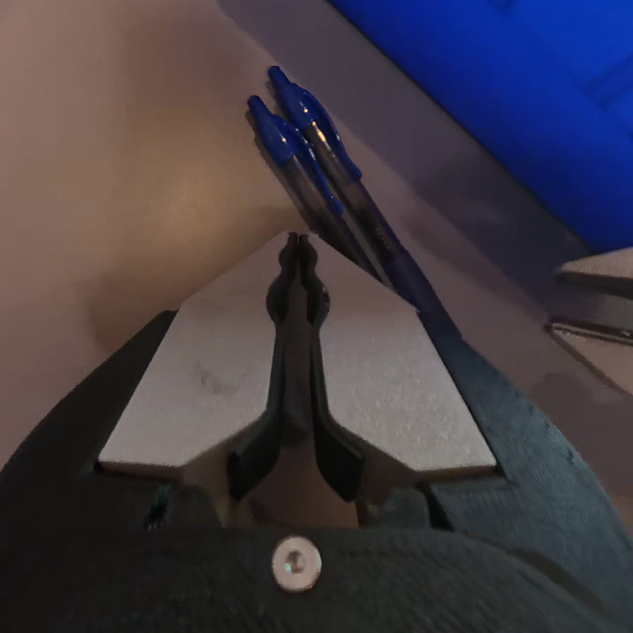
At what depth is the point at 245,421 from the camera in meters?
0.073

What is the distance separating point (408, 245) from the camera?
169 mm

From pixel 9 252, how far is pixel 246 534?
120 mm

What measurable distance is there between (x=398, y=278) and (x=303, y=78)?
0.305ft

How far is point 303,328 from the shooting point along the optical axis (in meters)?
0.150

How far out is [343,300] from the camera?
0.329 ft

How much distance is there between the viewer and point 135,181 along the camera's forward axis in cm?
13.9

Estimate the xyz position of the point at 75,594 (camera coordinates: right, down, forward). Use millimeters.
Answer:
(-27, 31, 50)

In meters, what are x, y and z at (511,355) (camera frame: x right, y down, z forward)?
(0.079, 0.014, 0.177)

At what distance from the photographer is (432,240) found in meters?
0.174

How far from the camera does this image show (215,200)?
0.481 feet

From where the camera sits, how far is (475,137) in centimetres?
18.6

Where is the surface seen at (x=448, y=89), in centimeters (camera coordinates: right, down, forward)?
(5.7, -10.0, 17.3)

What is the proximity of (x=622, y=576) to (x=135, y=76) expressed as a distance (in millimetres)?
182

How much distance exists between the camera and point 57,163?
0.131 meters
